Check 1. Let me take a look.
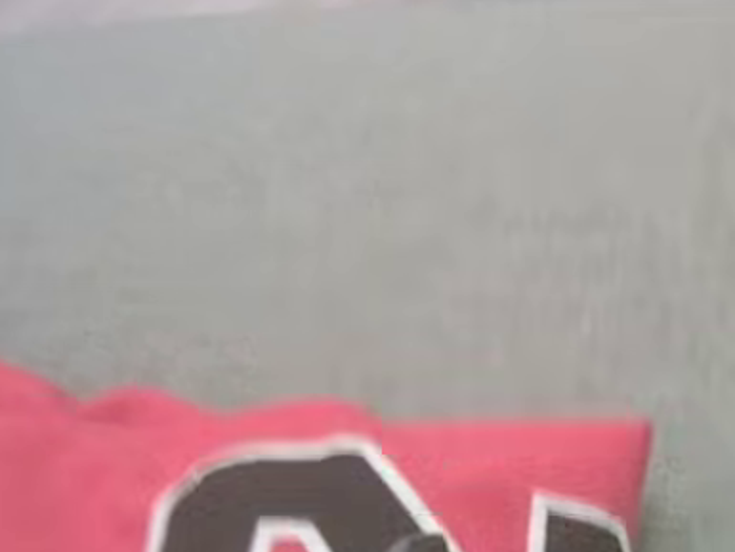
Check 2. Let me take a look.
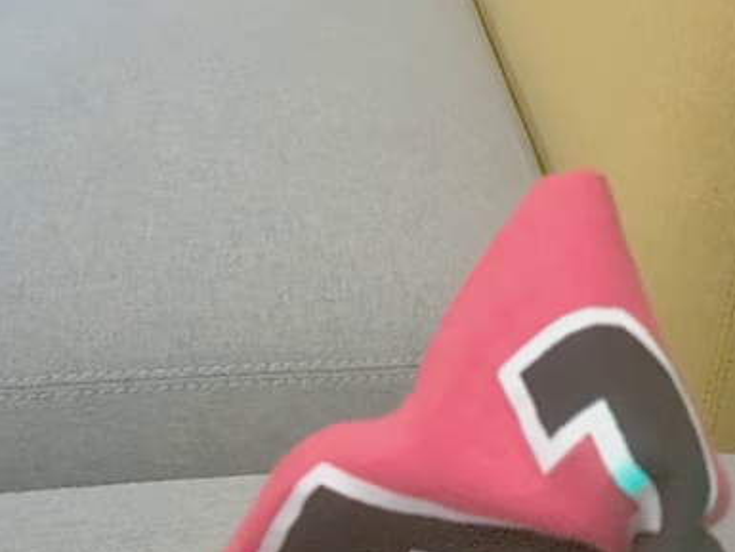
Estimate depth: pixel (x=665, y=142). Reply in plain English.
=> Close to 477mm.
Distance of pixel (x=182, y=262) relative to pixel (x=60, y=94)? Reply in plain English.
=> I'd say 200mm.
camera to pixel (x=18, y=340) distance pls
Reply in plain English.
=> Depth: 510mm.
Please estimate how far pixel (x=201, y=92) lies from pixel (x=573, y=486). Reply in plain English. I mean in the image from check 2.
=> 635mm or so.
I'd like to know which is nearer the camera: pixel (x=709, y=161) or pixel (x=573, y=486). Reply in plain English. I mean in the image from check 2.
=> Should be pixel (x=573, y=486).
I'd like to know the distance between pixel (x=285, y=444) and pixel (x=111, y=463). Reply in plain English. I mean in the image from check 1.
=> Somewhere around 30mm.
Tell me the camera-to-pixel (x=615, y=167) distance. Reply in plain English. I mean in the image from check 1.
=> 251mm or so.
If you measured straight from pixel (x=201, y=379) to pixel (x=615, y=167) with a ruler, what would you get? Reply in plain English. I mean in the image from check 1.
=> Close to 116mm.
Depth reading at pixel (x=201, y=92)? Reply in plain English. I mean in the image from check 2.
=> It's about 699mm away.
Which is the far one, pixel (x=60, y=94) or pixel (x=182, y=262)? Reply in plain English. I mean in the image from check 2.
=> Pixel (x=60, y=94) is the more distant one.
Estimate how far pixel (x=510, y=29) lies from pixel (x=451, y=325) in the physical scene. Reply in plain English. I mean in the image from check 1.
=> The distance is about 164mm.
